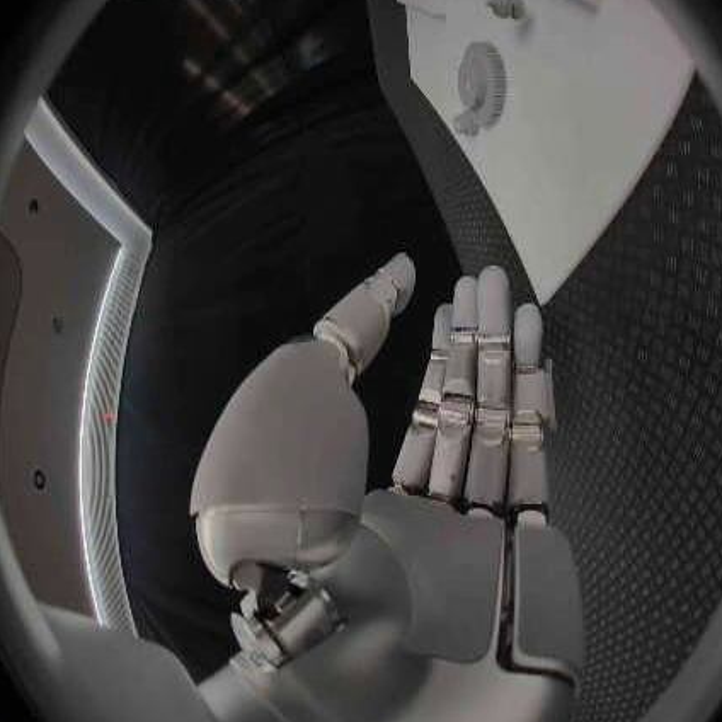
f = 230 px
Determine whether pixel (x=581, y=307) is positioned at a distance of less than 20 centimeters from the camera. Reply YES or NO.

YES.

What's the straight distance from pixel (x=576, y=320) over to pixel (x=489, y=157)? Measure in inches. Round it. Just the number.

6

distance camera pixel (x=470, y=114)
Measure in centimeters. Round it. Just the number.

15

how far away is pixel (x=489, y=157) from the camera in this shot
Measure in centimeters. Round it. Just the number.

17

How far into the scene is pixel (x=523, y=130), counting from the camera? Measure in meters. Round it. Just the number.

0.11

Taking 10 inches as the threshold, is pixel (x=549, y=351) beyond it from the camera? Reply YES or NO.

NO.

